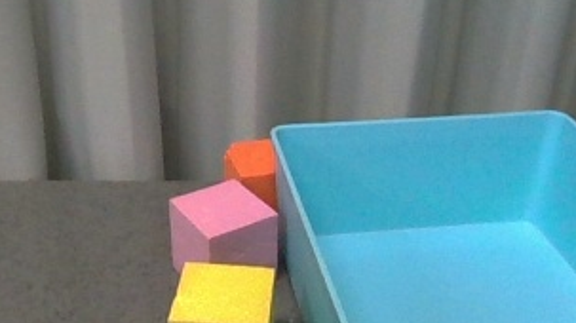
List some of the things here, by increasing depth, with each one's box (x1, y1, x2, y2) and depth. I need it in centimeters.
1. pink cube: [169, 180, 279, 272]; 53.6 cm
2. orange cube: [224, 139, 278, 209]; 61.7 cm

